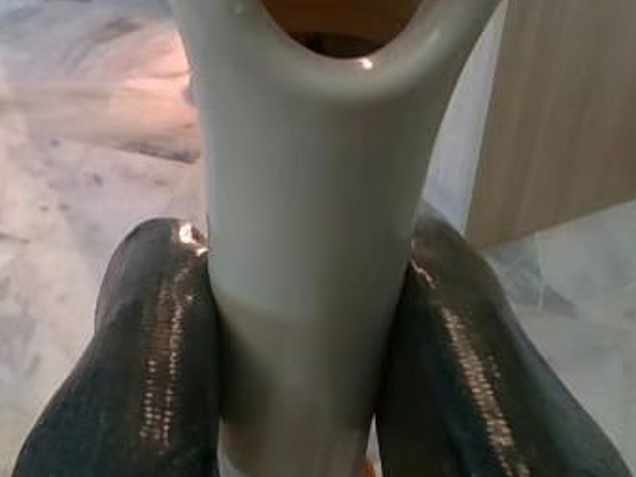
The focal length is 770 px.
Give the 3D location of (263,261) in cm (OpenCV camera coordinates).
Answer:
(-0.5, 0.2, 7.2)

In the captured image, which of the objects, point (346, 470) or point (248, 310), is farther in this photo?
point (346, 470)

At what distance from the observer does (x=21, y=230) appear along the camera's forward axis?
1.284 meters

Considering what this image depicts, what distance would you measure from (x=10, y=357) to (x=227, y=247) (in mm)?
1091

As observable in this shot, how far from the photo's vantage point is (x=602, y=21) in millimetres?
1096

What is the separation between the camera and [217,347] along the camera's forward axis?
79 mm

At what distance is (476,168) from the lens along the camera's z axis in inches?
45.39

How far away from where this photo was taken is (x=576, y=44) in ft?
3.591

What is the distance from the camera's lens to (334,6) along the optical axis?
0.069 meters

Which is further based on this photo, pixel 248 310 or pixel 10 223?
pixel 10 223

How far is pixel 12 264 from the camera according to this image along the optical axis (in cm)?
121.3

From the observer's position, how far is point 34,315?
44.23 inches

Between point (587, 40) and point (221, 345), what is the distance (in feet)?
3.709

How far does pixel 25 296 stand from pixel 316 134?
1190 millimetres

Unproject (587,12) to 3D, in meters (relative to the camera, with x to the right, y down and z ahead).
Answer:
(0.366, -0.309, 1.069)

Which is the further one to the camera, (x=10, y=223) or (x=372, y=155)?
(x=10, y=223)
